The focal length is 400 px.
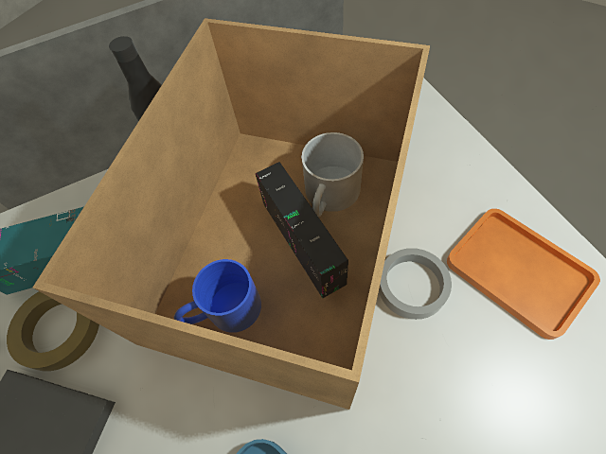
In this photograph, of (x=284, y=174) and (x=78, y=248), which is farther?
(x=284, y=174)

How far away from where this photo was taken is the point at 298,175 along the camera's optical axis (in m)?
0.675

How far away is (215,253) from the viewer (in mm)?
613

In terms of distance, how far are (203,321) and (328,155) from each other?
12.52 inches

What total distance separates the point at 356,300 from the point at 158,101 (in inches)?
14.21

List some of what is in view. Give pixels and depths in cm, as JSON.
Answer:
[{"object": "box", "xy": [303, 230], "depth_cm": 52.5}, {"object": "mug", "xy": [223, 295], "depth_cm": 57.5}, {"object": "tray", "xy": [524, 272], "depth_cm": 56.5}]

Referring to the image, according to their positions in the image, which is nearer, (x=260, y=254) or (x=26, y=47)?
(x=260, y=254)

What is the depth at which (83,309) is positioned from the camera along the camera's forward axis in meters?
0.395

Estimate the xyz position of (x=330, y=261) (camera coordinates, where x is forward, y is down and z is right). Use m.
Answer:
(0.501, 0.043, 0.035)

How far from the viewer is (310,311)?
0.559m

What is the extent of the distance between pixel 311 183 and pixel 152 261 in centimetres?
24.6

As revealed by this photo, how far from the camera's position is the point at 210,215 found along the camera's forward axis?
0.648 meters

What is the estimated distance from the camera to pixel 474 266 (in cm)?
57.5

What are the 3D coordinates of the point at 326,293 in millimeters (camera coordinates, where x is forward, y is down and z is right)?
(557, 92, 32)

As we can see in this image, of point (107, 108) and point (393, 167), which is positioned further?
point (107, 108)

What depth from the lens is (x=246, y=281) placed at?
1.852 ft

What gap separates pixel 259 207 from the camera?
0.649 meters

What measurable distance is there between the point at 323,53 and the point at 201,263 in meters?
0.345
